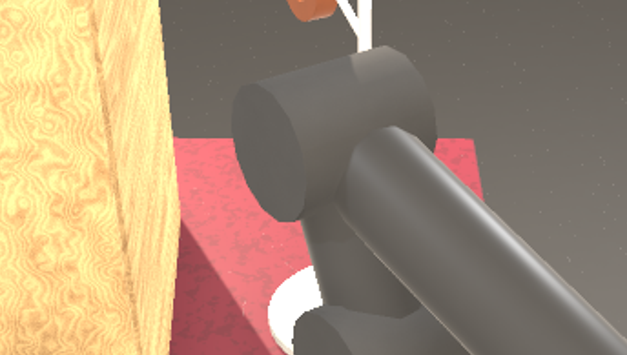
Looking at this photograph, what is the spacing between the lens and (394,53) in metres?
0.545

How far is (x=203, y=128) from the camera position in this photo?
9.582ft

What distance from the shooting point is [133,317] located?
64.6cm

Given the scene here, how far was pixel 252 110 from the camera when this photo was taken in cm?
52.9

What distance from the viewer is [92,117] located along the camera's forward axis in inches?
22.33

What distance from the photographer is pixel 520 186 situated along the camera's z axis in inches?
102.60
